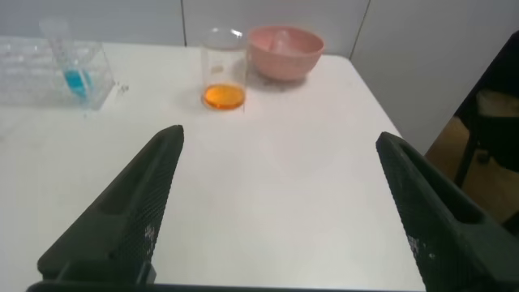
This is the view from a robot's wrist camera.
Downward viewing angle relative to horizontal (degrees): 43 deg
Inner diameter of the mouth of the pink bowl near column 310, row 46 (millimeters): 137 millimetres
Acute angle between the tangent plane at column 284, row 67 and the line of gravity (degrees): 18 deg
